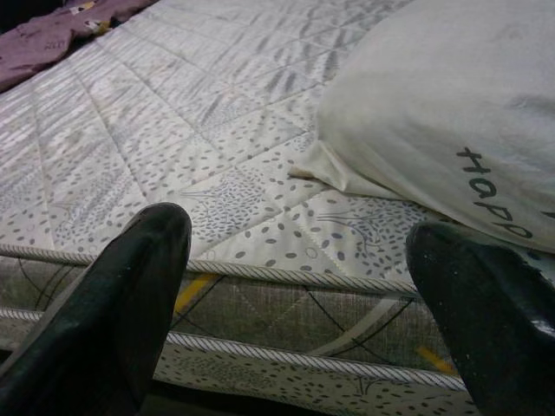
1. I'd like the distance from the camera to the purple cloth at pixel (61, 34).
100.7 cm
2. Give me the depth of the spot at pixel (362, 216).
29.5 cm
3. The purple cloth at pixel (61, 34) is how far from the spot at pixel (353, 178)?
108.6 cm
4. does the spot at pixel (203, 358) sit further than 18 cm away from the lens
Yes
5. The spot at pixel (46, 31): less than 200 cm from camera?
Yes
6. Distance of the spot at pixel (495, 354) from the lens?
6.4 cm
